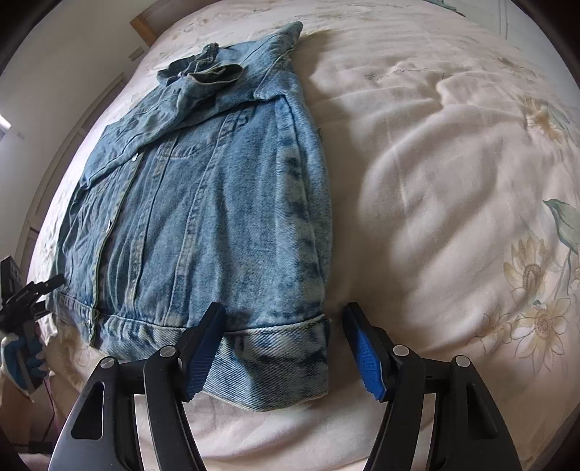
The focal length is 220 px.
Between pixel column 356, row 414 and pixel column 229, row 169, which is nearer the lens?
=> Pixel column 356, row 414.
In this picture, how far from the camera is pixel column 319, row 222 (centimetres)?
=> 10.8 centimetres.
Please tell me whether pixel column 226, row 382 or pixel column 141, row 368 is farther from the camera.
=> Pixel column 226, row 382.
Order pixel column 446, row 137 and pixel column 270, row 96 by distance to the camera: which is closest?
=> Pixel column 446, row 137.
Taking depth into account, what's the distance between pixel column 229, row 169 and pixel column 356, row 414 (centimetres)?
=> 18.0 centimetres.
